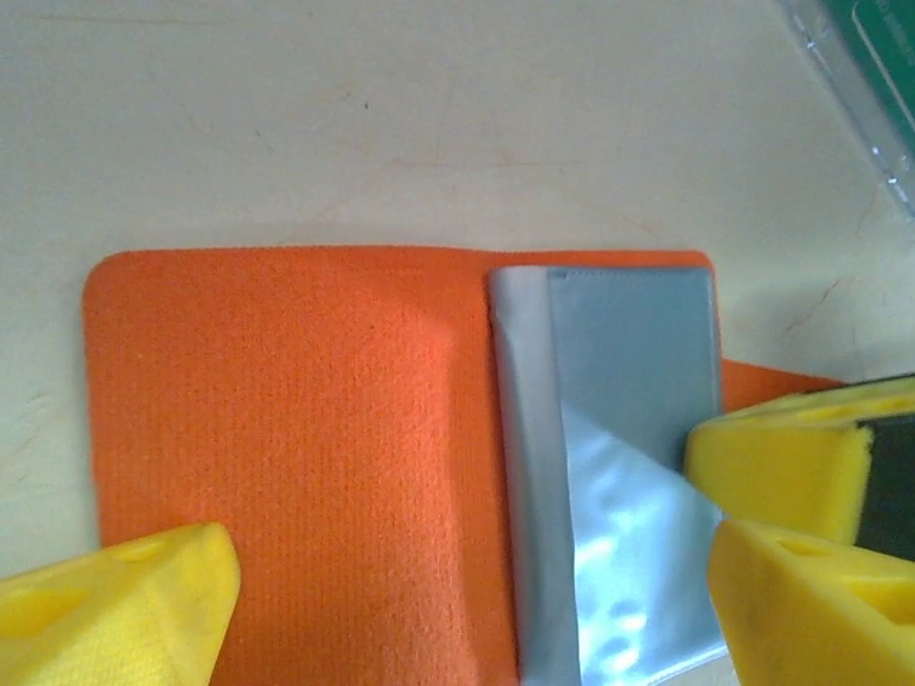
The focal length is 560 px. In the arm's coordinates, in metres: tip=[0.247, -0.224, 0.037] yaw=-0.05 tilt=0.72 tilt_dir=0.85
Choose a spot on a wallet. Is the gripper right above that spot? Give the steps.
Wallet: pixel (285, 429)
Going straight down, the gripper lands at: (417, 526)
Error right in the picture: about -0.026 m
Error up in the picture: about 0.020 m
Picture right, in the arm's axes = (cos(yaw), sin(yaw)) = (cos(-0.05), sin(-0.05)) = (0.999, -0.050)
Picture up, in the arm's axes = (-sin(yaw), cos(yaw)) = (0.050, 0.999)
Move = error right * picture right + error up * picture up = -0.026 * (0.999, -0.050) + 0.020 * (0.050, 0.999) = (-0.025, 0.021) m
Goal = tip + move = (0.247, -0.224) + (-0.025, 0.021) = (0.222, -0.203) m
Distance to move = sqrt((-0.025)^2 + 0.021^2) = 0.033 m
Lined up (within 0.02 m)? 0.033 >= 0.02, so no
